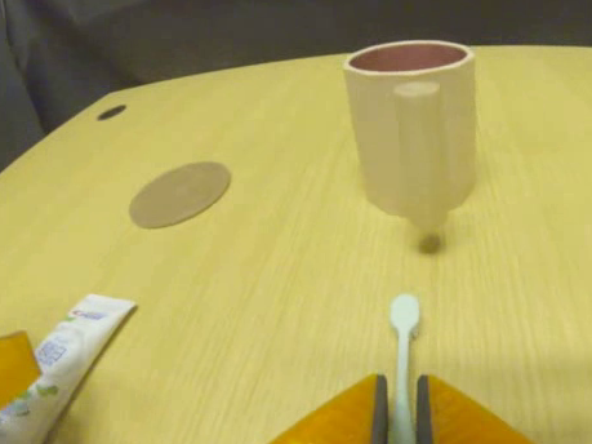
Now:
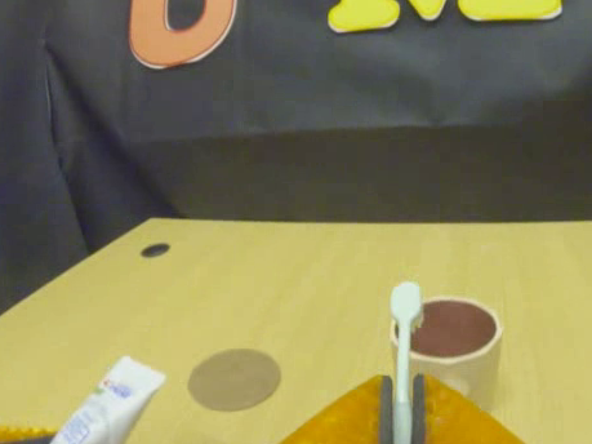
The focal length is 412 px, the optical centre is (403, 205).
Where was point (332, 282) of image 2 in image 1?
[290, 100]
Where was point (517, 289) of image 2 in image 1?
[490, 92]
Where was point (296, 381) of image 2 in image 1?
[245, 183]
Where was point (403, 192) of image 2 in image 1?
[363, 24]
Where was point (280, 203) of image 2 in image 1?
[237, 50]
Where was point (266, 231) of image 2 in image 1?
[223, 78]
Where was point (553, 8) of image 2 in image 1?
out of view
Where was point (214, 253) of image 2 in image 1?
[170, 103]
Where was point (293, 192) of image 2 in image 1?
[250, 37]
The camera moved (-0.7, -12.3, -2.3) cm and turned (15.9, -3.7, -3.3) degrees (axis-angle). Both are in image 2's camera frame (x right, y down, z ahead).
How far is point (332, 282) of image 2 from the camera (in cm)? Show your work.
In image 1: (290, 100)
Lens distortion: too large to triangulate
Depth ~ 50.5 cm
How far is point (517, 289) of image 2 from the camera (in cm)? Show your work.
In image 1: (490, 92)
Lens distortion: too large to triangulate
Depth ~ 46.0 cm
